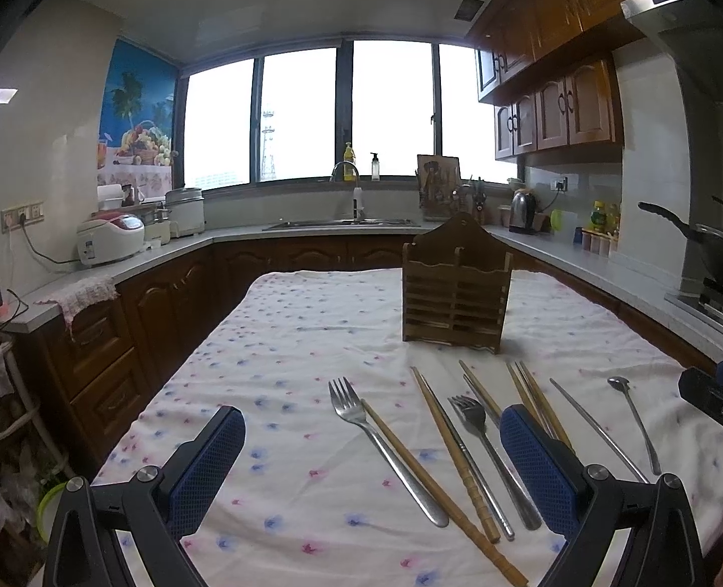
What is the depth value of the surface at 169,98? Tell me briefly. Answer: From the lens, the surface at 169,98 is about 1.684 m away.
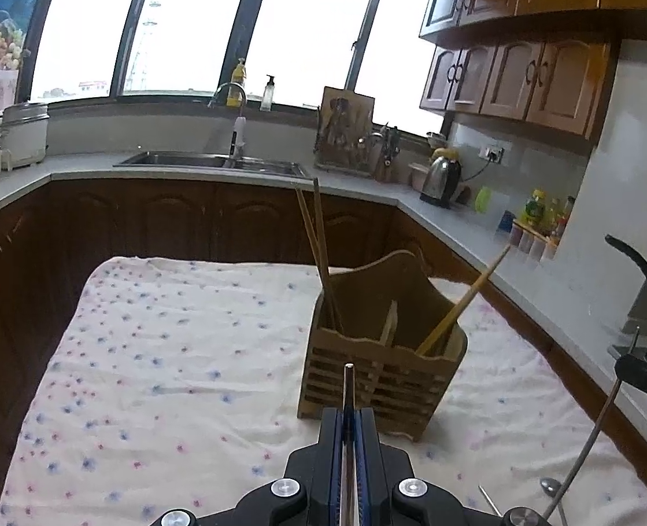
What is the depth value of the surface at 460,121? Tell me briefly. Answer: From the lens, the surface at 460,121 is about 1.988 m away.
